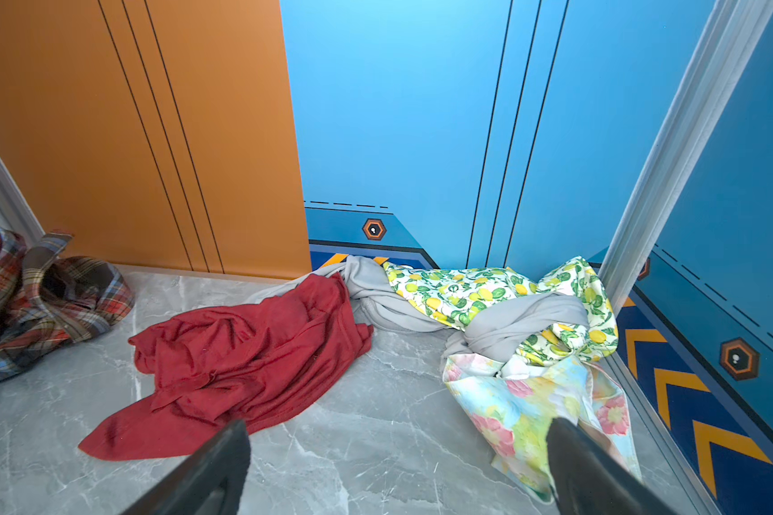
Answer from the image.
Query: Is the gripper going to be short of the grey cloth near (522, 316) even after moving 40 centimetres in the direction it points?
Result: No.
Query: The red cloth near (247, 361): nearer than 20 centimetres to the end effector's fingertips?
Result: No.
Query: How far is the grey cloth near (522, 316) displaced sideways from the gripper fingers? [centimetres]
Result: Right 17.8 centimetres.
Query: What's the horizontal offset of the pastel floral cloth near (511, 400) from the tool tip in this view? [centimetres]
Result: Right 11.3 centimetres.
